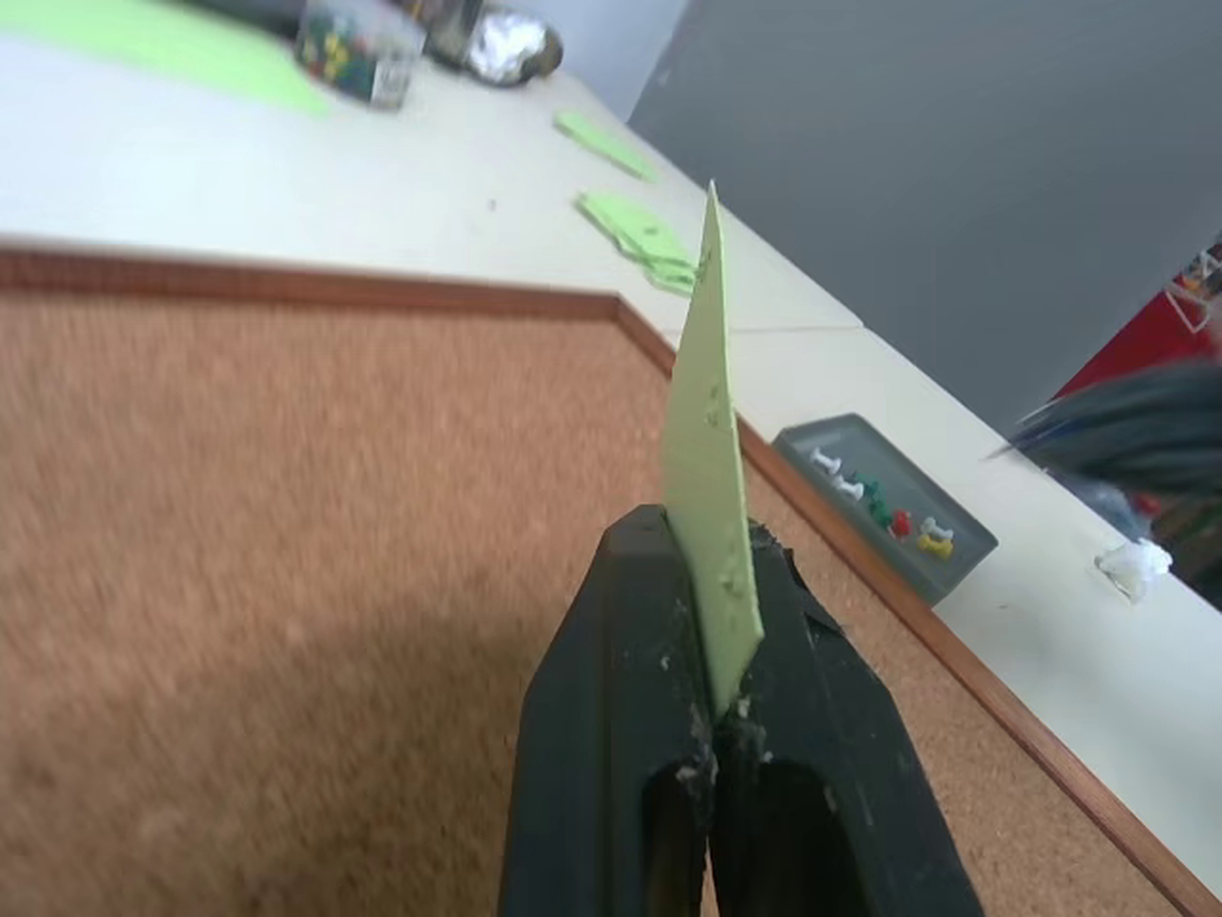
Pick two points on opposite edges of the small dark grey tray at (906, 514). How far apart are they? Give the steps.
True span ~ 9.1 cm
Edges: (815, 423), (966, 574)
Span in pixels = sqrt((966 - 815)**2 + (574 - 423)**2) = 214 px
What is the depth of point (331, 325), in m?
0.20
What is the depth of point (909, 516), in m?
0.33
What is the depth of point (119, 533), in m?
0.13
